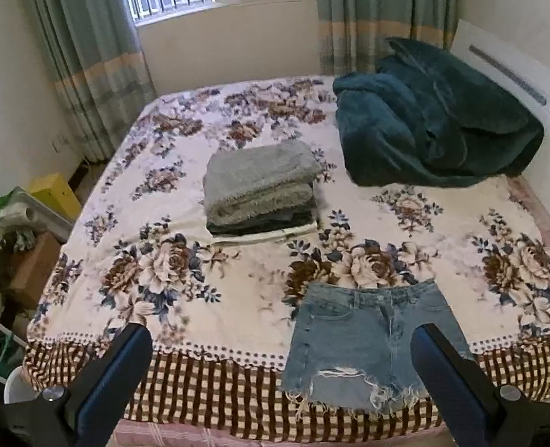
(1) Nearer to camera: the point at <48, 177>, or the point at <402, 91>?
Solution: the point at <402, 91>
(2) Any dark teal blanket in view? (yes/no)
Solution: yes
